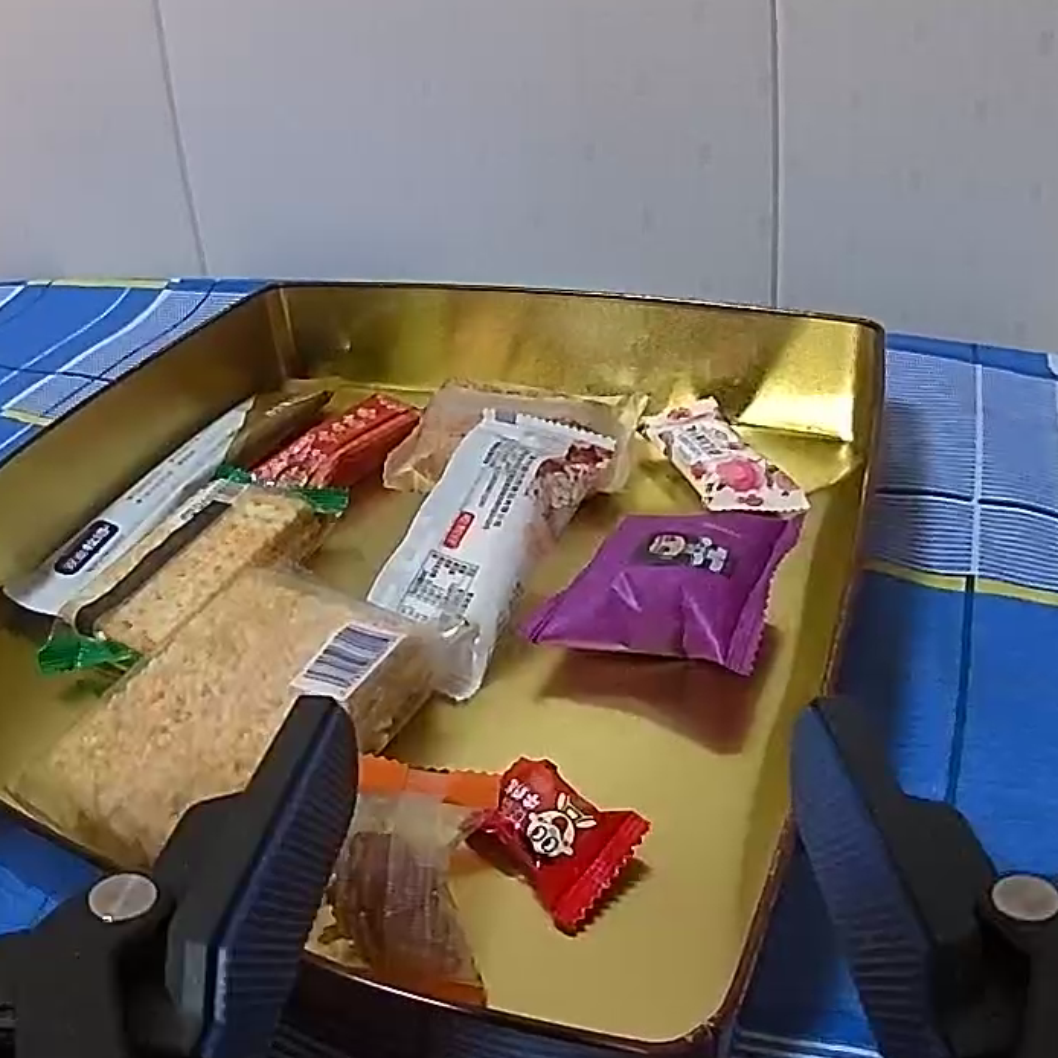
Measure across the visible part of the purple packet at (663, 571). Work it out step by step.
Real size ≈ 3.8 cm
Edges: (650, 654), (672, 515)
Size in pixels = √((672 - 650)² + (654 - 515)²) = 141 px
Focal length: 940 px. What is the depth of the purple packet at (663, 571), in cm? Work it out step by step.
Depth = focal length · real size / size in pixels = 940 · 3.8 / 141 = 25.3 cm
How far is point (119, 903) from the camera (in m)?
0.072
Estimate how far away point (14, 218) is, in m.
0.660
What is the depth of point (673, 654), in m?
0.245
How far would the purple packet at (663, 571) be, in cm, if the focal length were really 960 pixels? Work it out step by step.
Depth = focal length · real size / size in pixels = 960 · 3.8 / 141 = 25.9 cm
